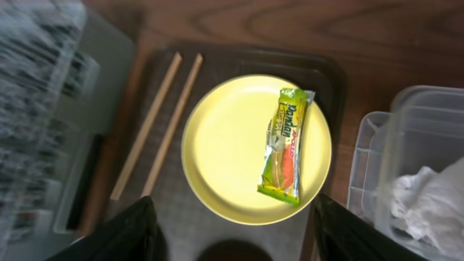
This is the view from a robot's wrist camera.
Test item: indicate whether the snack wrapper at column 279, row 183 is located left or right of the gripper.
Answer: Should be right.
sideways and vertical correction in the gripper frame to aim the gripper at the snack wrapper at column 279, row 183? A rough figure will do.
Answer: You'd move 6 cm to the right and 10 cm down.
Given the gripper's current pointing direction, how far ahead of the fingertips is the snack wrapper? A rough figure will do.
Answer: Estimated 15 cm.
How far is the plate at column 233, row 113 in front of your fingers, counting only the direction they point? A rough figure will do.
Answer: Approx. 23 cm.
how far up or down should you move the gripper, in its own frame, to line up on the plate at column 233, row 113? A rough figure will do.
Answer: The up/down move of the end effector in its own frame that lines it up with the plate at column 233, row 113 is 4 cm down.
